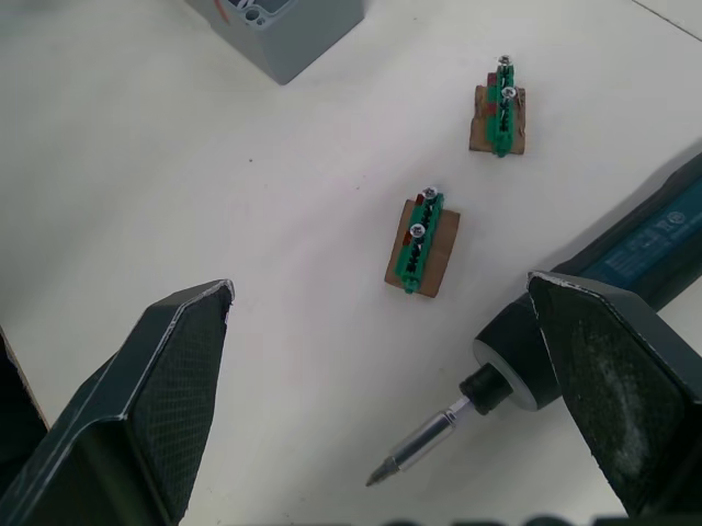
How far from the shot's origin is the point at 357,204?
0.218 metres

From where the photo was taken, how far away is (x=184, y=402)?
0.073 metres

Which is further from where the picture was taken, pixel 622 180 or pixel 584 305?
pixel 622 180

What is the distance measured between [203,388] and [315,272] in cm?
13.0

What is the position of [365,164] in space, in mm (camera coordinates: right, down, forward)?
(6, -48, 225)

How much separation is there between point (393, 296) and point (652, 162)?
0.134 meters

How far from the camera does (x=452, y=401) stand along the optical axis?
0.584 ft

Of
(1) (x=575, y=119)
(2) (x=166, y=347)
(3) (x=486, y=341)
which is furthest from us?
(1) (x=575, y=119)

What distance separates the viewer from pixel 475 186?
208 mm

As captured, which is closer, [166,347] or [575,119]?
[166,347]

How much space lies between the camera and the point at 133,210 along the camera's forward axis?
9.51 inches

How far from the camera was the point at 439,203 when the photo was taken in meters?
0.200

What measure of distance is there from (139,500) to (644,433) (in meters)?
0.077

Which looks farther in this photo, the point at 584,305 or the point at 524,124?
the point at 524,124

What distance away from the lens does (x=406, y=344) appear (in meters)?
0.190

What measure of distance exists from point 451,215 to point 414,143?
0.047 metres

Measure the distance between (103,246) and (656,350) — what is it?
256 millimetres

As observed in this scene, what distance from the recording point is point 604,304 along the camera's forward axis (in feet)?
0.243

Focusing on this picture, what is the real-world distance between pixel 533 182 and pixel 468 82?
0.067 metres

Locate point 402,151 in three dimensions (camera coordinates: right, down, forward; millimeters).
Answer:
(25, -55, 223)

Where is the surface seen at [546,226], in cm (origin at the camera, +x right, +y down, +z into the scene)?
(8.8, -1.4, 19.5)

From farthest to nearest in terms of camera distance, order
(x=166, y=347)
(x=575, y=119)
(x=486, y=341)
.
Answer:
(x=575, y=119) > (x=486, y=341) > (x=166, y=347)

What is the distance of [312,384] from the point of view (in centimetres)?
19.3
